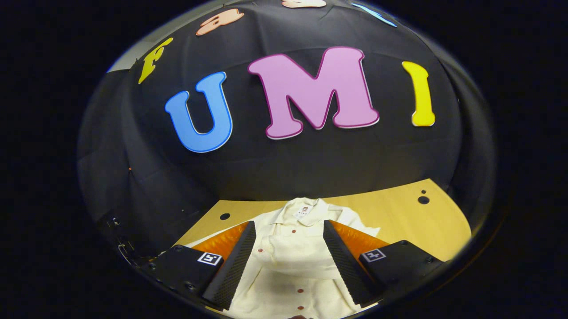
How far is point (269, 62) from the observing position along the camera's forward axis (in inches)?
12.45

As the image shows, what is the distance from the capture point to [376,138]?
400mm

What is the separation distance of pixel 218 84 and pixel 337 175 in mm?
556

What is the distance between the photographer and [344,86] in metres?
0.329

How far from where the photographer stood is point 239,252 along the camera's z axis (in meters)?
0.083

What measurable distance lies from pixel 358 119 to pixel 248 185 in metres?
0.500

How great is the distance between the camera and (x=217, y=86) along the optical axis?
0.363m

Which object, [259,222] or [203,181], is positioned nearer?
[259,222]

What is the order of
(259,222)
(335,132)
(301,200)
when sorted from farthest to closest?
(301,200), (259,222), (335,132)

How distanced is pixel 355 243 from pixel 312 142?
1.255 ft

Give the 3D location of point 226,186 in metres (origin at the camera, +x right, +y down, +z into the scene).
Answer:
(-0.268, 0.122, 0.598)

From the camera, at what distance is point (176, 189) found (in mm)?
557

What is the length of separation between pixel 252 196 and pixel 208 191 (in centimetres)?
23.4

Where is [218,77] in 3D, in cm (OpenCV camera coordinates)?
(-22.3, -32.3, 34.9)

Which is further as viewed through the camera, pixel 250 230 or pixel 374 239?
pixel 250 230

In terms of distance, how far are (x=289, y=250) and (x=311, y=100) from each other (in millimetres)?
479

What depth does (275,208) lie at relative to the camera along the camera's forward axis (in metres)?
0.579

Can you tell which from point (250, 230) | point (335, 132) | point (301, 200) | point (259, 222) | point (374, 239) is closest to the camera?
point (374, 239)

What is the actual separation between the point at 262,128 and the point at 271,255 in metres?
0.425

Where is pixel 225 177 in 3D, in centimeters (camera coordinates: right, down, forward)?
(-25.6, 6.9, 56.3)

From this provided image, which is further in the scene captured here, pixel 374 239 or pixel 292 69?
pixel 292 69

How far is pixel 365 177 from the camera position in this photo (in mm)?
491

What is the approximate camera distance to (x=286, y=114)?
0.393 metres
